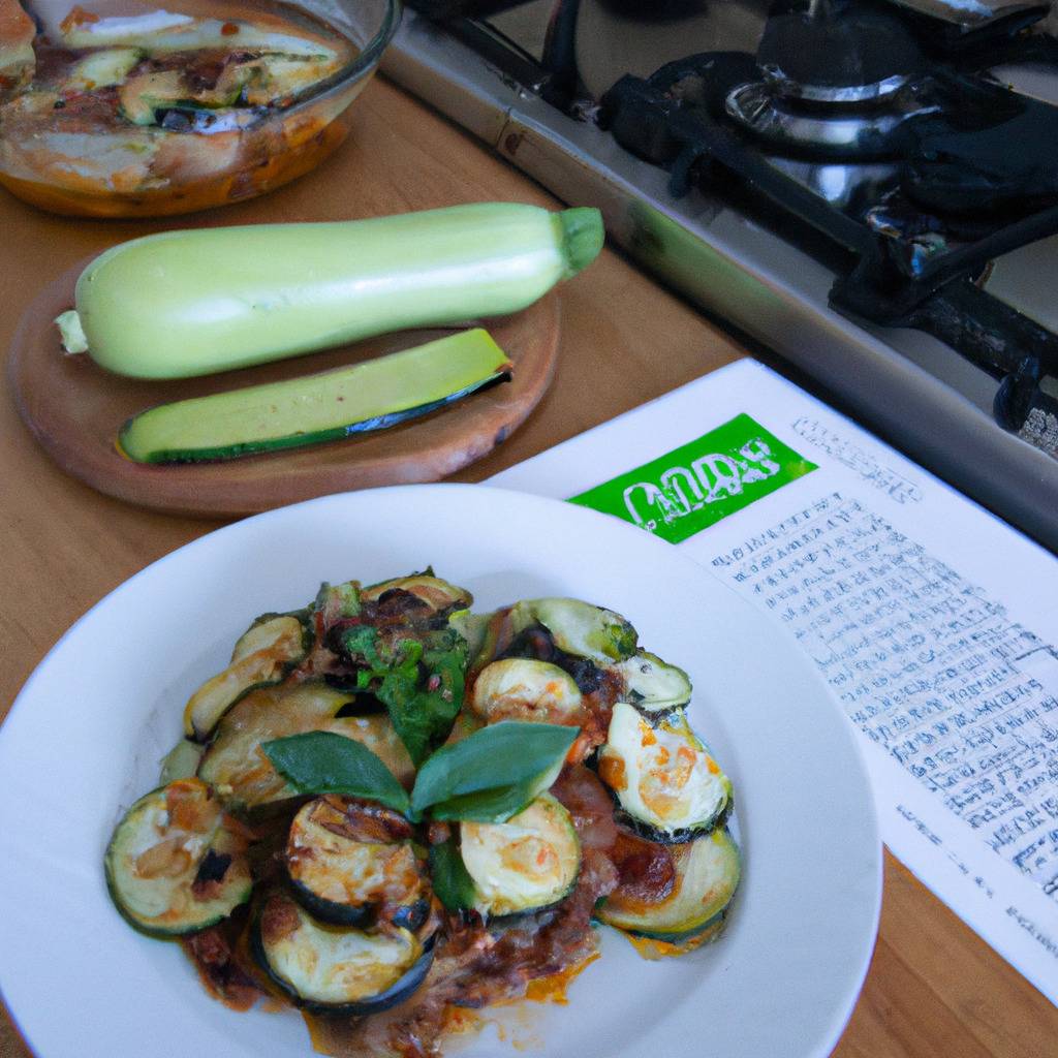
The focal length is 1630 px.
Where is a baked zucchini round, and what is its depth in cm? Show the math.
Pixel: (337, 959)
Edge pixels: (252, 935), (422, 982)
Span in pixels = sqrt((422 - 252)**2 + (982 - 935)**2) = 176 px
Actual span ~ 4.6 cm
Distance = focal length * actual span / span in pixels = 1630 * 4.6 / 176 = 42.6 cm
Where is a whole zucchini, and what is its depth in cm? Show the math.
Pixel: (315, 282)
Edge pixels: (57, 320), (599, 240)
Span in pixels = sqrt((599 - 57)**2 + (320 - 240)**2) = 548 px
Actual span ~ 19.9 cm
Distance = focal length * actual span / span in pixels = 1630 * 19.9 / 548 = 59.2 cm
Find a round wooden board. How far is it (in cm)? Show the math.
Pixel: (278, 476)
Edge pixels: (25, 422), (532, 408)
Span in pixels = sqrt((532 - 25)**2 + (422 - 408)**2) = 507 px
Actual span ~ 18.1 cm
Distance = focal length * actual span / span in pixels = 1630 * 18.1 / 507 = 58.2 cm
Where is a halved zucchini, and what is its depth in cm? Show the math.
Pixel: (317, 403)
Edge pixels: (121, 447), (508, 362)
Span in pixels = sqrt((508 - 121)**2 + (447 - 362)**2) = 396 px
Actual span ~ 13.9 cm
Distance = focal length * actual span / span in pixels = 1630 * 13.9 / 396 = 57.2 cm
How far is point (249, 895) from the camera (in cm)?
43.9
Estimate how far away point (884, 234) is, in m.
0.62
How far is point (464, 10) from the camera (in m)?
0.80
